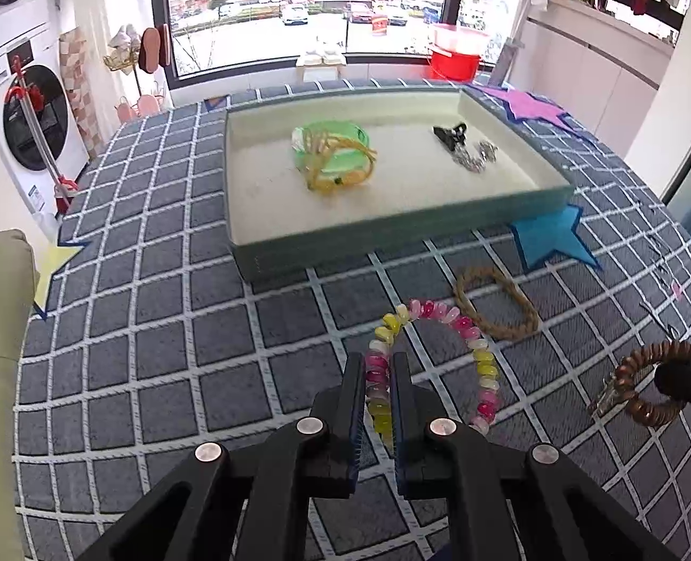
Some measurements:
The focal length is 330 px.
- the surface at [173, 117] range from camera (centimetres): 37.3
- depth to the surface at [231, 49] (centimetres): 155.0
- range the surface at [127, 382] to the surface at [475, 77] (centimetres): 231.3
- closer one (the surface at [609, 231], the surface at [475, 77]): surface at [609, 231]
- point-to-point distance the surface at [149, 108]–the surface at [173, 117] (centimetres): 139.7
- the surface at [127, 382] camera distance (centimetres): 16.4
